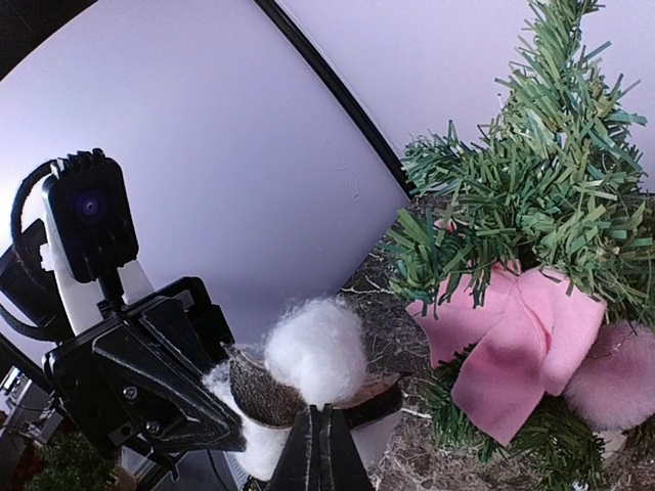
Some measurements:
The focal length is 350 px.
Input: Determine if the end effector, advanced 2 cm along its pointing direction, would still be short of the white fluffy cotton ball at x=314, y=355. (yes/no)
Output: no
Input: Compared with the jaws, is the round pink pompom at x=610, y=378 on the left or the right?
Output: right
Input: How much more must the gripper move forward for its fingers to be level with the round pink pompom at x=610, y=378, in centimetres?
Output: approx. 1.4 cm
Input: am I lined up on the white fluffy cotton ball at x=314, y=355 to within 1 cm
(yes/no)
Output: no
